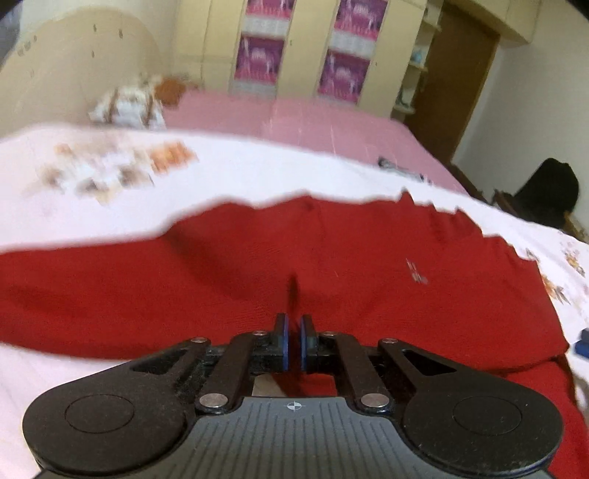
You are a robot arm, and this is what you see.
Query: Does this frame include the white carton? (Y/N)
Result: N.
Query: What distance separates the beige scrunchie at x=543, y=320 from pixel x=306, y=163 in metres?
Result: Not in frame.
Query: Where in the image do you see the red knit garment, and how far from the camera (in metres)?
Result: x=220, y=279, 0.192 meters
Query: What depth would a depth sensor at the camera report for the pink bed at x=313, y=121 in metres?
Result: About 1.291 meters.
